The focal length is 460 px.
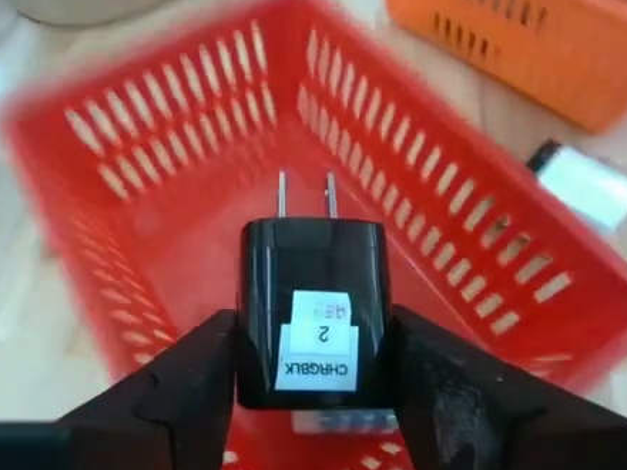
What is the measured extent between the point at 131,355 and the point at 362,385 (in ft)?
0.187

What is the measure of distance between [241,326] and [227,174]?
0.390ft

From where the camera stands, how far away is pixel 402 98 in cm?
14.1

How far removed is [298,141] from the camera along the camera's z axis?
202mm

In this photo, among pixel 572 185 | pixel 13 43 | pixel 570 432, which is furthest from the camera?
pixel 13 43

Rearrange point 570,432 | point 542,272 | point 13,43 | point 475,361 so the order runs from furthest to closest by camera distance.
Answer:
point 13,43
point 542,272
point 475,361
point 570,432

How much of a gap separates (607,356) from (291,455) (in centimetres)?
8.8

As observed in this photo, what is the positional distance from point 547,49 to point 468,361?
6.54 inches

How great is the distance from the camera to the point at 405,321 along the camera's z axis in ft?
0.320

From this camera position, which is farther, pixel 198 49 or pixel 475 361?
pixel 198 49

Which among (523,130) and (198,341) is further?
(523,130)

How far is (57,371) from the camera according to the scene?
0.157 metres

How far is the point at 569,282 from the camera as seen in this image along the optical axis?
0.122 metres

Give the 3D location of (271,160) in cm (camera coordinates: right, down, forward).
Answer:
(-1.9, -3.3, 20.3)

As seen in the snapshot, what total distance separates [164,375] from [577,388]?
0.083m

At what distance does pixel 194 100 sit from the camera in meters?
0.175

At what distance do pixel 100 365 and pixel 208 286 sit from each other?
0.156 feet

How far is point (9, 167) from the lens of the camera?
210 mm

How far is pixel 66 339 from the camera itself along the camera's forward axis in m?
0.163

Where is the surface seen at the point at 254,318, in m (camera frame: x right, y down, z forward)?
(-0.012, 0.016, 0.090)

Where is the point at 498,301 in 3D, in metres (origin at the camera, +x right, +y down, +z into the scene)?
(0.060, 0.022, 0.157)

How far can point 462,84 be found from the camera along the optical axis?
0.757 ft

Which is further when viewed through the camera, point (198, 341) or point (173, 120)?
point (173, 120)
